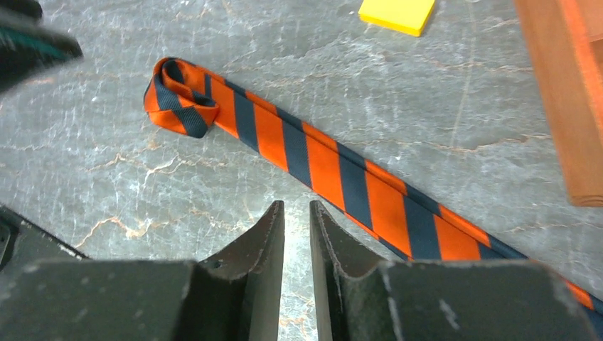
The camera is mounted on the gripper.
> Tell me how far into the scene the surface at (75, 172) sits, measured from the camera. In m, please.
About 0.341 metres
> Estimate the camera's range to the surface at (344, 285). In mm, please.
About 45 millimetres
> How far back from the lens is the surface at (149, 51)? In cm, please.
About 32.5 centimetres
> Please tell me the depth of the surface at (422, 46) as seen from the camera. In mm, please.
About 233 millimetres
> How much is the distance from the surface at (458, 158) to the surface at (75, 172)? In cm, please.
About 38.4 centimetres
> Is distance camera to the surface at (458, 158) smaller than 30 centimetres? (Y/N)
Y
